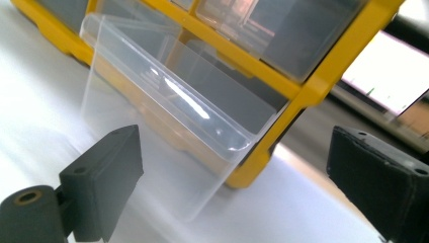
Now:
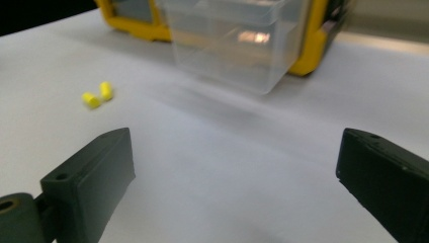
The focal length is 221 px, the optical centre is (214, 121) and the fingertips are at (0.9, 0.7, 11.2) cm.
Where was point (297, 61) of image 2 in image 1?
[235, 172]
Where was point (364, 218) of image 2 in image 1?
out of view
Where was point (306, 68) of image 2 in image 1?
[239, 183]
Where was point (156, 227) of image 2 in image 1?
out of view
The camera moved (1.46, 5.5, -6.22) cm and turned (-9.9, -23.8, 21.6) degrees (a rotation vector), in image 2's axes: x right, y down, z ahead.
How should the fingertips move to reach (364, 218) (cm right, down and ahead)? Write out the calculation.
Match in image 1: out of view, so can't triangulate
Depth ≈ 13.7 cm
Right of the camera ≈ 9.5 cm
Down from the camera ≈ 6.1 cm
From the fingertips = (right, down, depth) − fingertips = (9.5, 6.1, 13.7) − (0.9, 0.7, 11.2) = (8.6, 5.4, 2.5) cm
Would closing now pinch that exact spot? no
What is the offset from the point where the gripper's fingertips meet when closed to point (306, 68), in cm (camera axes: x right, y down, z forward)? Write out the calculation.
Match in image 1: (239, 183)
Lens distortion: small
With the camera's turn undone = (239, 183) rotated by (9.9, 23.8, -21.6) degrees = (356, 116)
Disparity in x = 356 − 306 = 50 px
Pixels from centre = 356 − 214 = 142 px
Depth = (focal length × move right − pixels from centre × move ahead) ÷ disparity = (221 × 1.46 − 142 × (-6.22)) ÷ 50 = (322.66 − (-883.24)) ÷ 50 = 1205.9 ÷ 50 = 24.1 cm
Right of the camera = (x − centre x) × depth ÷ focal length = (306 − 214) × 24.1 ÷ 221 = 10.0 cm
Down from the camera = (y − centre y) × depth ÷ focal length = (68 − 121) × 24.1 ÷ 221 = -5.8 cm
From the fingertips = (right, down, depth) − fingertips = (10.0, -5.8, 24.1) − (0.9, 0.7, 11.2) = (9.1, -6.5, 12.9) cm
Would closing now pinch that exact spot? no
